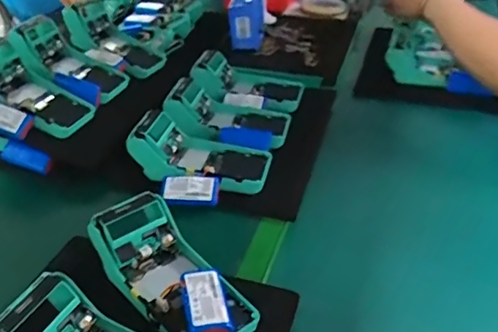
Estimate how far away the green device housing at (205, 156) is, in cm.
61.7
